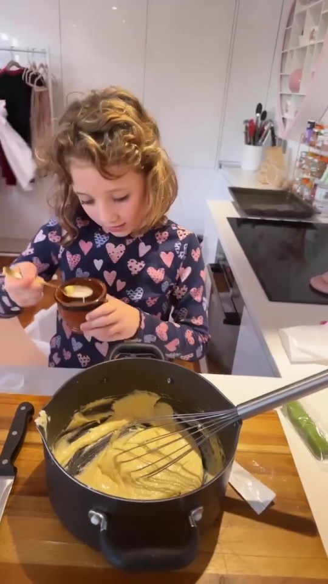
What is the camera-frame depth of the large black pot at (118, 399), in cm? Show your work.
Edge pixels: (154, 349), (152, 570)
Physical span across the line of sight ≈ 20.2 cm
Span in pixels = √((154 − 152)² + (570 − 349)²) = 221 px
Focal length ≈ 440 px
Distance from the camera = focal length × physical span ÷ span in pixels = 440 × 20.2 ÷ 221 = 40.2 cm
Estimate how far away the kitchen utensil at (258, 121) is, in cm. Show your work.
Edge pixels: (259, 102), (257, 144)
Physical span across the line of sight ≈ 23.8 cm
Span in pixels = √((259 − 257)² + (144 − 102)²) = 42 px
Distance from the camera = focal length × physical span ÷ span in pixels = 440 × 23.8 ÷ 42 = 249.3 cm
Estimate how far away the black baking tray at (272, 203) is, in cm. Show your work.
Edge pixels: (233, 203), (314, 208)
Physical span across the line of sight ≈ 32.2 cm
Span in pixels = √((314 − 233)² + (208 − 203)²) = 81 px
Distance from the camera = focal length × physical span ÷ span in pixels = 440 × 32.2 ÷ 81 = 174.9 cm
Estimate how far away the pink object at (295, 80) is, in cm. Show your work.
Edge pixels: (296, 69), (293, 92)
Physical span across the line of sight ≈ 11.0 cm
Span in pixels = √((296 − 293)² + (92 − 69)²) = 23 px
Distance from the camera = focal length × physical span ÷ span in pixels = 440 × 11.0 ÷ 23 = 210.4 cm
